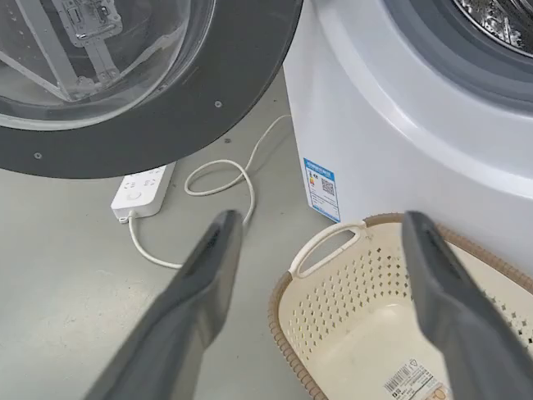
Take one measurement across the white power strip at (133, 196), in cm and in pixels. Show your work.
Actual size ≈ 11.5 cm
Endpoints: (112, 203), (167, 187)
Size in pixels = sqrt((167 - 112)^2 + (203 - 187)^2) = 57 px
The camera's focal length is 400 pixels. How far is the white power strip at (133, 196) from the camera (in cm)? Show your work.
Depth = focal length * actual size / size in pixels = 400 * 11.5 / 57 = 80.7 cm
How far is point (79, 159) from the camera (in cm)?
45.7
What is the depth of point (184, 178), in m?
0.909
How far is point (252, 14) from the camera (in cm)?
40.6
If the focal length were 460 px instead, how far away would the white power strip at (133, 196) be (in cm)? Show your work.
Depth = focal length * actual size / size in pixels = 460 * 11.5 / 57 = 92.8 cm
